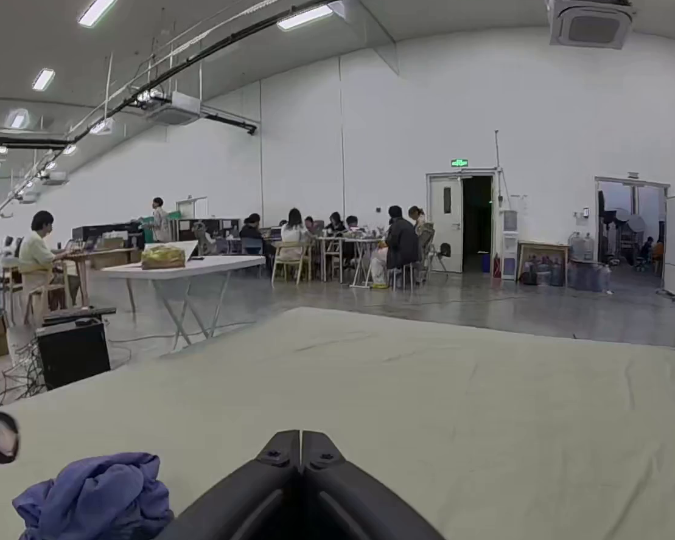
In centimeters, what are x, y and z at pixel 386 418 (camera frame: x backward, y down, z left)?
(-63.1, 28.6, -10.0)

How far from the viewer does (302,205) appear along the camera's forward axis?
8.510 metres

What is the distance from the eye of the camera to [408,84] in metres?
6.983

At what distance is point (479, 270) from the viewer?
7.155 meters

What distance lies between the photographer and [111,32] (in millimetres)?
4861

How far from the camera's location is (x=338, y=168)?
314.14 inches

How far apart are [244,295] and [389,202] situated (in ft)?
13.910

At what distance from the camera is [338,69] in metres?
7.641

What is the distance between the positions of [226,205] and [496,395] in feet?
32.218

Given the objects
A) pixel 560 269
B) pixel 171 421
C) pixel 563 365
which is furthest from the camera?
pixel 560 269

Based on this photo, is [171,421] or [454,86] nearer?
[171,421]

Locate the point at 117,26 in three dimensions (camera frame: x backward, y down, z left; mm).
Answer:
(-4760, -4931, 4110)

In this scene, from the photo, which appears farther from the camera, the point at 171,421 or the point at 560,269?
the point at 560,269

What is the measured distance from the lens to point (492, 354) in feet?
3.178

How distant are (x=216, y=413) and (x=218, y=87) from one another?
10.411m

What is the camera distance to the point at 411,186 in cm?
730.0

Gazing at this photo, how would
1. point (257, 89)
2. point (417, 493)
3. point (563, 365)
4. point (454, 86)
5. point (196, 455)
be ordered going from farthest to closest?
point (257, 89)
point (454, 86)
point (563, 365)
point (196, 455)
point (417, 493)

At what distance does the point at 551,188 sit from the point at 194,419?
23.979 ft

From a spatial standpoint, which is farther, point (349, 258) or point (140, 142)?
point (140, 142)

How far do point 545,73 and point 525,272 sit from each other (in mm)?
4130

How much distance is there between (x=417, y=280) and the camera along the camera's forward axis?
585.5 centimetres

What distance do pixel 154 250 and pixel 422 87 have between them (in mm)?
7444

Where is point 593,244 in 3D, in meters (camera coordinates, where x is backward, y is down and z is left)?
(-5.436, -0.551, -4.853)
